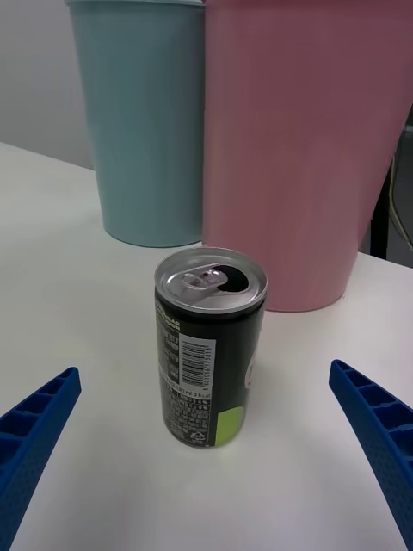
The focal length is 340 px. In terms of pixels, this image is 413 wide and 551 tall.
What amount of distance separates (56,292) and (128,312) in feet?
0.247

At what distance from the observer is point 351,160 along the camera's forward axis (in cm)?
22.2

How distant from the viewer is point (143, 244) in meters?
0.383

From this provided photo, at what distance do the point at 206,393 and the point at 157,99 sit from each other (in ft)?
0.827

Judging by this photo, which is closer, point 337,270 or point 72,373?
point 72,373

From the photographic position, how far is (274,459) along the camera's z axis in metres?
0.189

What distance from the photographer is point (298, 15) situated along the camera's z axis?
17.8cm

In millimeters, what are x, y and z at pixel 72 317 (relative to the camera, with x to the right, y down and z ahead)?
(-109, 33, 282)

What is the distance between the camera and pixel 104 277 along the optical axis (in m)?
0.332

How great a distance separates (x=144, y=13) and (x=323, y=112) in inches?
6.56

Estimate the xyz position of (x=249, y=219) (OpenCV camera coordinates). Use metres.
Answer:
(0.036, -0.044, 0.258)

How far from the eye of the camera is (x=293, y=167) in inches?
8.83

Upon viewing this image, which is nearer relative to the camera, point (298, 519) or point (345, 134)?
point (298, 519)

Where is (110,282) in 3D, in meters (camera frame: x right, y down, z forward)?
(-0.089, 0.005, 0.325)

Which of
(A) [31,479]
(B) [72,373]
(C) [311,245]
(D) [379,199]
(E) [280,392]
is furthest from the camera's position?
(D) [379,199]

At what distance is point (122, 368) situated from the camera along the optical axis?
240 millimetres

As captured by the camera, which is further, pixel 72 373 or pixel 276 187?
pixel 276 187

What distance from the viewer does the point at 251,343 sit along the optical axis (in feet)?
0.514

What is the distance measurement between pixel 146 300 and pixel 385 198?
0.665 meters

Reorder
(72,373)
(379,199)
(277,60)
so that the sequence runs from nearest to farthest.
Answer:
(72,373), (277,60), (379,199)

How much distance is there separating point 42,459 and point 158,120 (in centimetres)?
28.1

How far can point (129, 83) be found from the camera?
287 millimetres

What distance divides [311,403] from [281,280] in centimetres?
9.9
